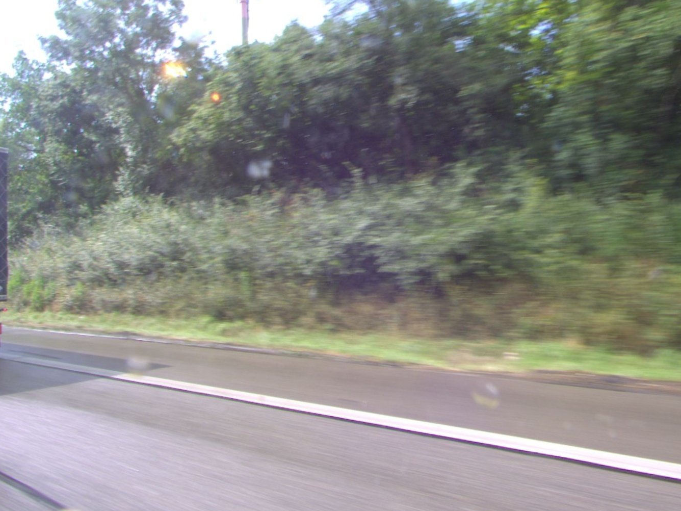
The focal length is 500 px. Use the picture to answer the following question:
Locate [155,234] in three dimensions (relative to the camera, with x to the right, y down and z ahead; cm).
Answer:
(-701, -74, 1980)

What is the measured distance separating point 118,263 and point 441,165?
13099 mm

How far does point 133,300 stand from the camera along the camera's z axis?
1898cm

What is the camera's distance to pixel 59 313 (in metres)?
21.5

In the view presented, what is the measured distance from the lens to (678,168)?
1210cm

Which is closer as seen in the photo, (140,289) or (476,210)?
(476,210)

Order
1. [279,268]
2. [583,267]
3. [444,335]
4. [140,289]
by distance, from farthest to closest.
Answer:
[140,289], [279,268], [444,335], [583,267]

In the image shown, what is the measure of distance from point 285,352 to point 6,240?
571 centimetres

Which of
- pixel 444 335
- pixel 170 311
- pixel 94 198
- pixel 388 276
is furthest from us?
pixel 94 198

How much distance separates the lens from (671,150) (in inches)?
491

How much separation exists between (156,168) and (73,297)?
378 inches

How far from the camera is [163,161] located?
969 inches

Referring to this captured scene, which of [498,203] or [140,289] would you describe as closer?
[498,203]

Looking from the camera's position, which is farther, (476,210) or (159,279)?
(159,279)

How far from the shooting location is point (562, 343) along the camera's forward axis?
9732 mm

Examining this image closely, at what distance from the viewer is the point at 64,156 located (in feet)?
94.0

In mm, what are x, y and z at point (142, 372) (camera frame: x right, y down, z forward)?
(-3185, 1828, 8367)

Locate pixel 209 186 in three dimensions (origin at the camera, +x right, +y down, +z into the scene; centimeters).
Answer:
(-614, -313, 2447)

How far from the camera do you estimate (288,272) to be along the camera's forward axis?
575 inches

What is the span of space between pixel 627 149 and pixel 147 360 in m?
11.4

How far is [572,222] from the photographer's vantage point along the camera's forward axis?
10.9 m

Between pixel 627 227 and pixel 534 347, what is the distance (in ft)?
10.9

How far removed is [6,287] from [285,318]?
6516 mm
